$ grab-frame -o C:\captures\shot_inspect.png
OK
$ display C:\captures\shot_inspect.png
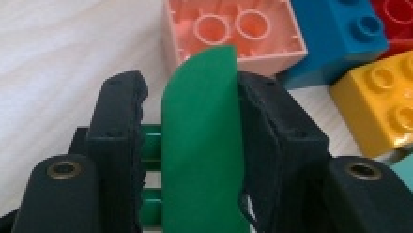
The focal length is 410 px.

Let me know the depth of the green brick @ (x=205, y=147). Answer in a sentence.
It's 3.8 inches away.

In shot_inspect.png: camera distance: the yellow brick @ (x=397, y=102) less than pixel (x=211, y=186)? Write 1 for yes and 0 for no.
0

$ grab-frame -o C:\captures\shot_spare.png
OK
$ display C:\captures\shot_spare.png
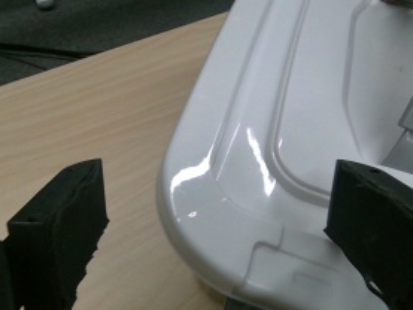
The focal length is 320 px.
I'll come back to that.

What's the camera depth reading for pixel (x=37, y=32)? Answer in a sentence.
That's 52.5 inches.

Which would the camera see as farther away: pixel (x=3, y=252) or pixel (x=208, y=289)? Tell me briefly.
Looks like pixel (x=208, y=289).

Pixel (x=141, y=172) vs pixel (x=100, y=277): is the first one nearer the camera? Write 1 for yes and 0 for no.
0

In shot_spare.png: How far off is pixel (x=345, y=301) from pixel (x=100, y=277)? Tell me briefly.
Roughly 6.7 inches in a straight line.

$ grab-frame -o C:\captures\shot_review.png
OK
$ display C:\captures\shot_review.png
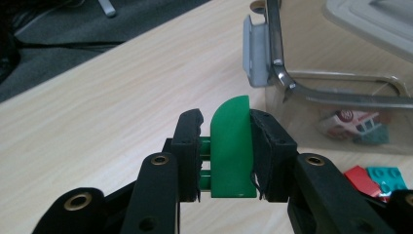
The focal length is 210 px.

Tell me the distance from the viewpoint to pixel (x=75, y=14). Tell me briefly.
About 60.5 inches.

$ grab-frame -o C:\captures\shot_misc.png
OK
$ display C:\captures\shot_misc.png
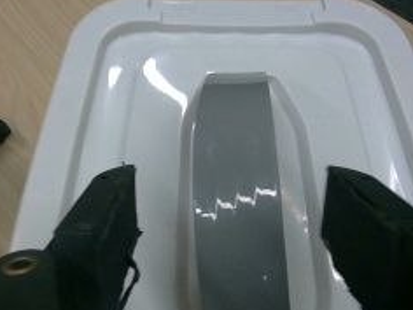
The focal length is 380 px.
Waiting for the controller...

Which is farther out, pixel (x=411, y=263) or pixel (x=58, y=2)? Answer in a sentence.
I'd go with pixel (x=58, y=2).

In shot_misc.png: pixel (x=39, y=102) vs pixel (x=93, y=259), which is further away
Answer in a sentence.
That's pixel (x=39, y=102).

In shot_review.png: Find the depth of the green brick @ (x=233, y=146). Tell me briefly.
Maybe 3.8 inches.

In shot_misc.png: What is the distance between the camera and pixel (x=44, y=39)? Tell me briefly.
Close to 14.6 inches.

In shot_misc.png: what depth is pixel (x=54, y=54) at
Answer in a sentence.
It's roughly 14.2 inches from the lens.

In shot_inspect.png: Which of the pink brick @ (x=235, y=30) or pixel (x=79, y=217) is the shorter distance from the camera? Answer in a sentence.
That's pixel (x=79, y=217).

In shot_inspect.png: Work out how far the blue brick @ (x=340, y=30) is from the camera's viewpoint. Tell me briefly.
About 6.0 inches from the camera.

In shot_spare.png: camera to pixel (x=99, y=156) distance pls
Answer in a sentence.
The camera is 10.5 inches from pixel (x=99, y=156).

